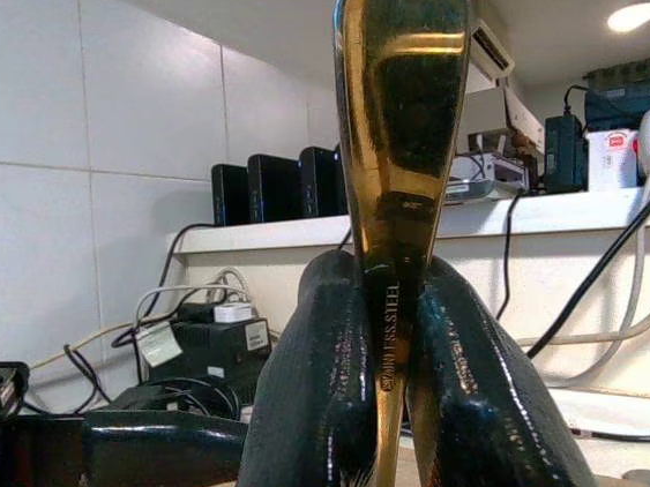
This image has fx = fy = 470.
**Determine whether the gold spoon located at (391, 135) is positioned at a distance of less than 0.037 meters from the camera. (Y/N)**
N

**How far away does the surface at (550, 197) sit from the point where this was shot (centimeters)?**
I'd say 44.7 centimeters.

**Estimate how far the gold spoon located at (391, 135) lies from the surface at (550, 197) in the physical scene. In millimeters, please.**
My estimate is 432 millimeters.

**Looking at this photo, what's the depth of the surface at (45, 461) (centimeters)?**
Somewhere near 19.5 centimeters.

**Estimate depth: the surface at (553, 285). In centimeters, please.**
About 47.0 centimeters from the camera.

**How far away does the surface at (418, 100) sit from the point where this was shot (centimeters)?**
It's 7.0 centimeters away.

